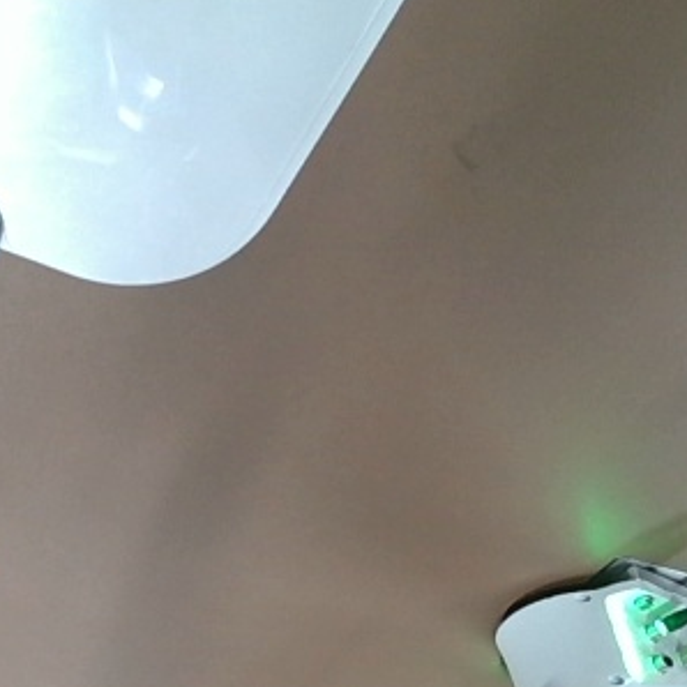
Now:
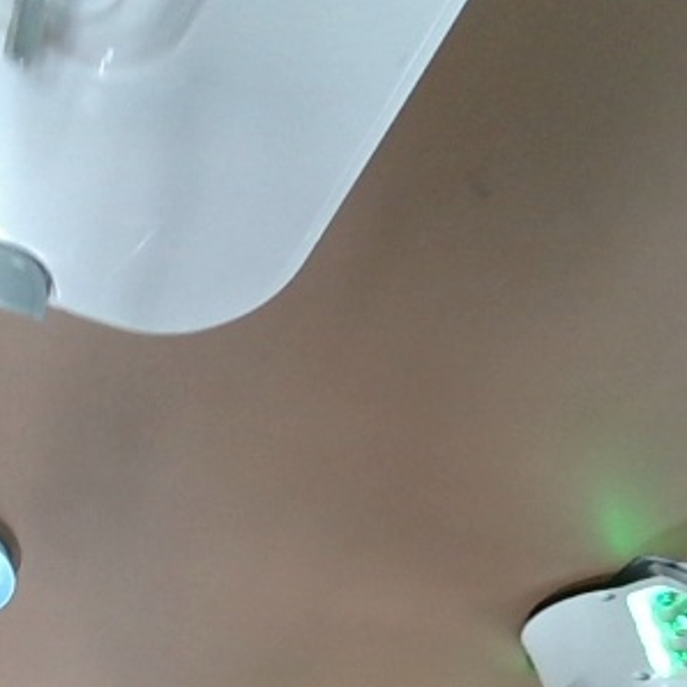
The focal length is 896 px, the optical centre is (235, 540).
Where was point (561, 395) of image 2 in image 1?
[543, 385]
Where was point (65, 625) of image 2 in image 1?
[28, 609]
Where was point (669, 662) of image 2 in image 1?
[643, 667]
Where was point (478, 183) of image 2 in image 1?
[464, 153]
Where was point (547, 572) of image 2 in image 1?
[523, 571]
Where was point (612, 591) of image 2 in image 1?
[588, 593]
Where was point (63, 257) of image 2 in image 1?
[13, 193]
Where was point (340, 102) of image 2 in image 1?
[313, 30]
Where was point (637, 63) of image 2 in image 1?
[634, 30]
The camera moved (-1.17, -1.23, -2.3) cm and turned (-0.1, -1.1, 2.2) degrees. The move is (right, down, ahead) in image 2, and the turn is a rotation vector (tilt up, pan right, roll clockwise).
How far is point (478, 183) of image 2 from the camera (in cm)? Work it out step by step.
Match in image 1: (464, 153)
Lens distortion: small
Corrected for the turn = (464, 153) rotated by (0.1, 1.1, -2.2) degrees = (467, 140)
Parallax in y = 140 - 183 = -43 px
Pixels from centre = 140 - 540 = -400 px
Depth = (focal length * move down - pixels from centre * move ahead) / parallax = (896 * (-1.23) - (-400) * (-2.3)) / (-43) = (-1102.08 - 920) / (-43) = -2022.08 / (-43) = 47.0 cm
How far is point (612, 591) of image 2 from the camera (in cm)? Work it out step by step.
Match in image 1: (588, 593)
Lens distortion: small
Corrected for the turn = (588, 593) rotated by (0.1, 1.1, -2.2) degrees = (610, 578)
Parallax in y = 578 - 591 = -13 px
Pixels from centre = 578 - 540 = 38 px
Depth = (focal length * move down - pixels from centre * move ahead) / parallax = (896 * (-1.23) - 38 * (-2.3)) / (-13) = (-1102.08 - (-87.4)) / (-13) = -1014.68 / (-13) = 78.1 cm
